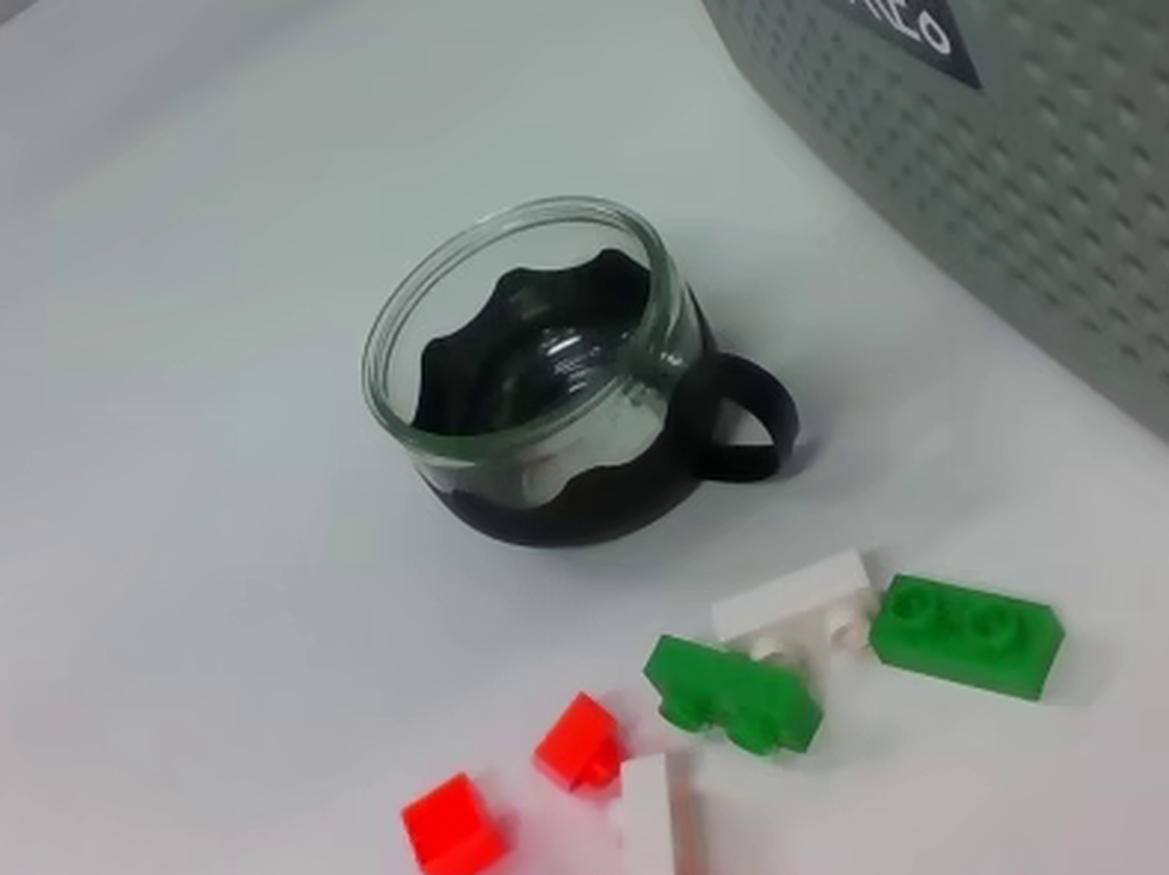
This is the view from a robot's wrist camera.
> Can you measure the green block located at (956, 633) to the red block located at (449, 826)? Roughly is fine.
0.11 m
